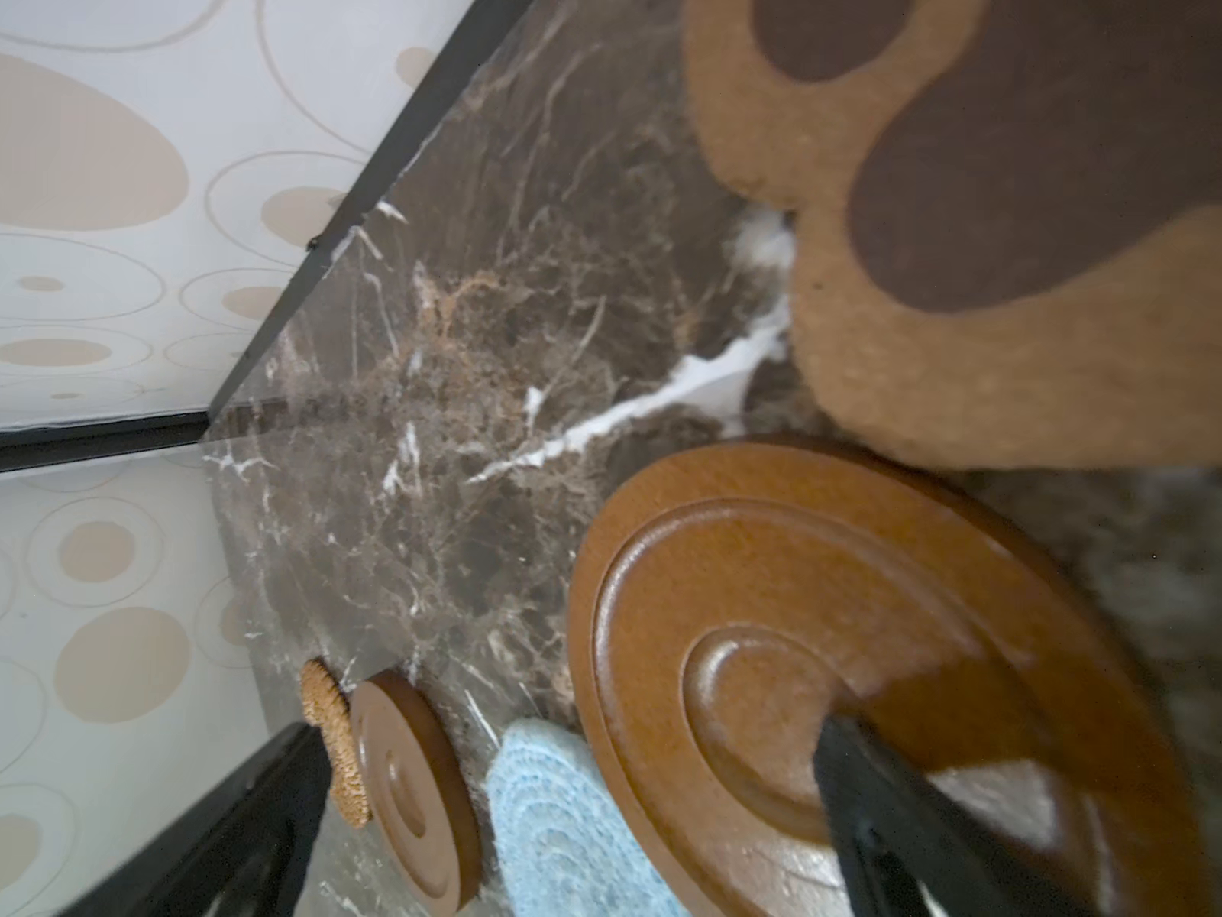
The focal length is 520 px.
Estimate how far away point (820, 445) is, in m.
0.087
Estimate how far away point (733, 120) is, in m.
0.088
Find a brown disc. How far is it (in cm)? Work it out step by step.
Location: (790, 584)
Opposite edges: (574, 680), (1137, 678)
Size in pixels = sqrt((1137 - 574)^2 + (680 - 678)^2) = 563 px
Physical size: about 10.2 cm
Distance = focal length * physical size / size in pixels = 520 * 10.2 / 563 = 9.4 cm
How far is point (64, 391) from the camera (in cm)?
42.3
